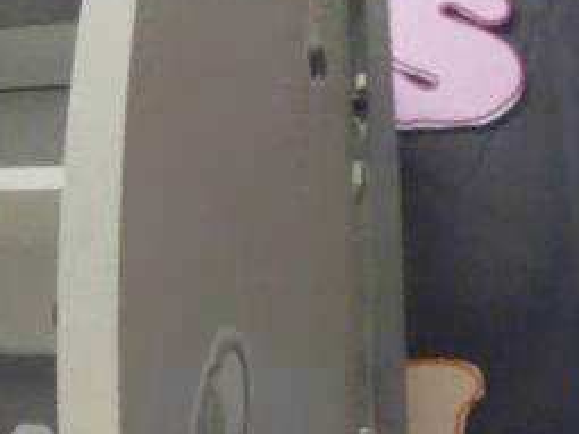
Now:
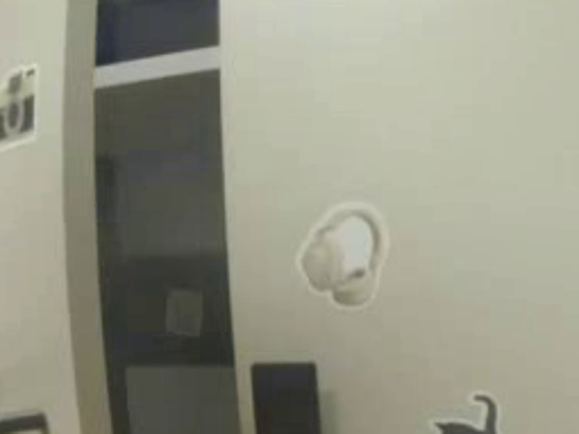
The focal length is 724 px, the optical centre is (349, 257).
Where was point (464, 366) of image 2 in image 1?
out of view
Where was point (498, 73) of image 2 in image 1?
hidden
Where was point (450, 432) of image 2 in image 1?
out of view
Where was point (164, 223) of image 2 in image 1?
out of view
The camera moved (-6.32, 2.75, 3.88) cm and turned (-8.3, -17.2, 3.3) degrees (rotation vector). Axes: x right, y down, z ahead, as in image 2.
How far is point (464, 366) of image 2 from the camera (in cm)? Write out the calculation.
Match in image 1: out of view, so can't triangulate
Depth by eye ~ 29.6 cm
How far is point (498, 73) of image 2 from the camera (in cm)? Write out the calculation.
Match in image 1: hidden, so can't triangulate
Depth by eye ~ 29.7 cm
